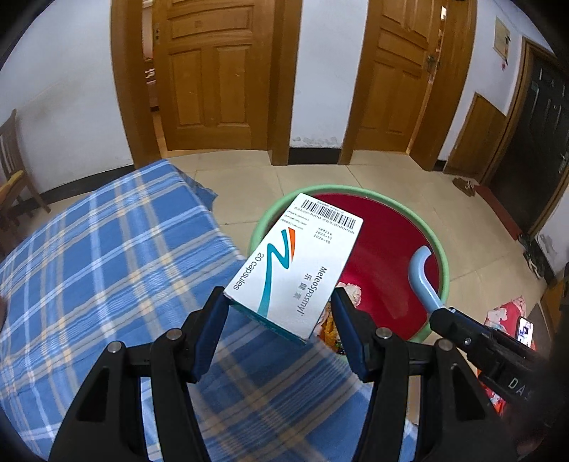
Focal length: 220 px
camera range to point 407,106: 135.9 centimetres
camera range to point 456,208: 126.3 centimetres
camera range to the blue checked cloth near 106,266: 17.7 centimetres
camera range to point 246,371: 13.4 centimetres
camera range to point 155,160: 124.9 centimetres
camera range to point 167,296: 16.8 centimetres
